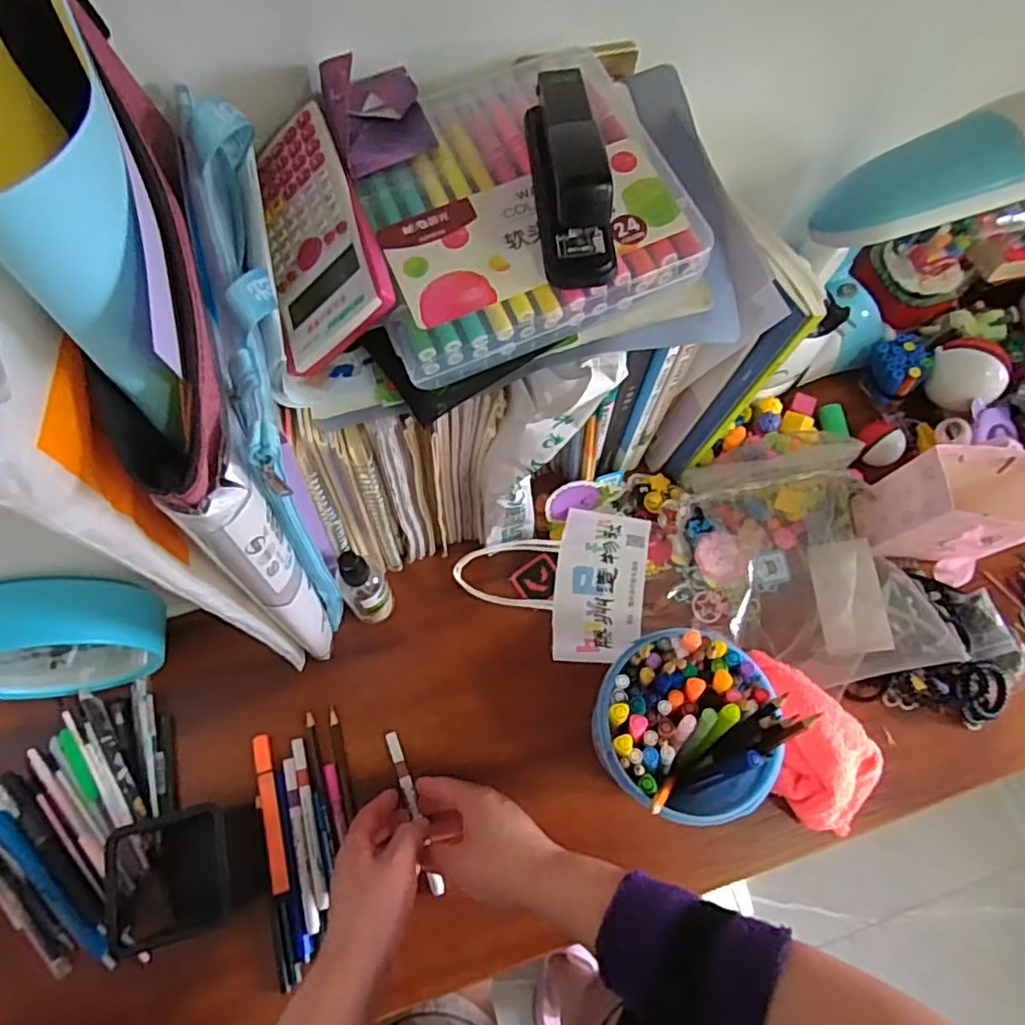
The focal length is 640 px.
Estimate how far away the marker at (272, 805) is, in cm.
53.3
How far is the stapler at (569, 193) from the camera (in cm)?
34.3
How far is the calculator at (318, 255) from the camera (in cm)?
38.0
